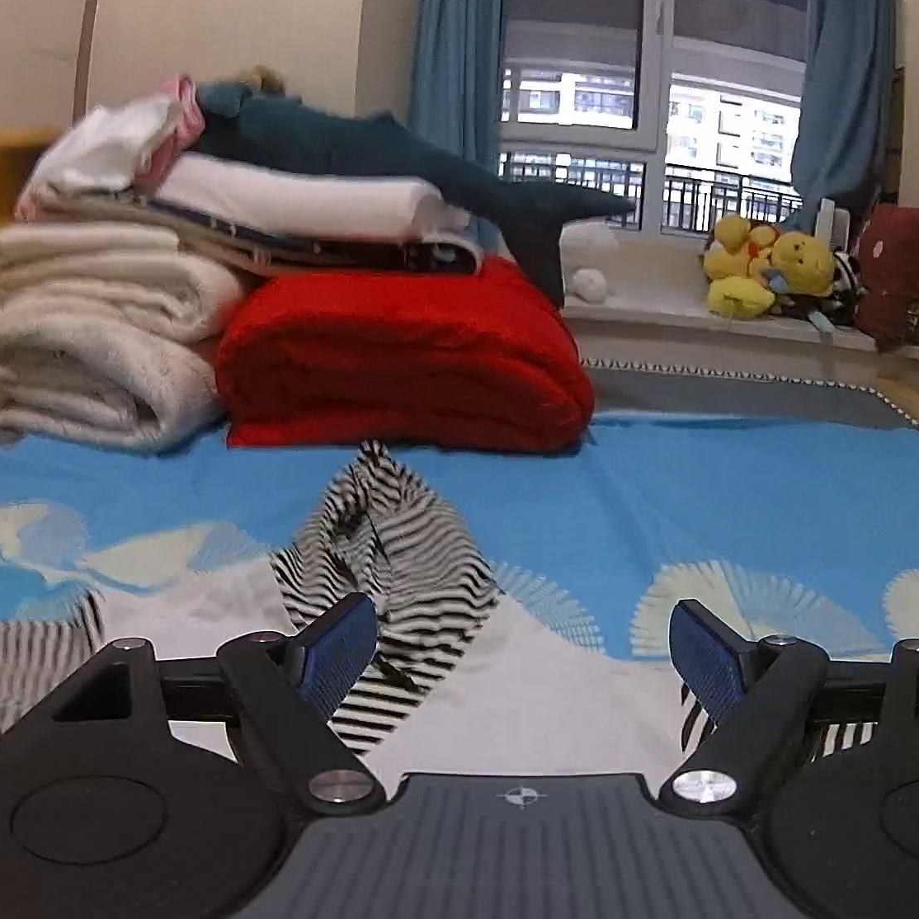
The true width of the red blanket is 25 centimetres.
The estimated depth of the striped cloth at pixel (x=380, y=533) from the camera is 67 centimetres.
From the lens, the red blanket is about 84 centimetres away.
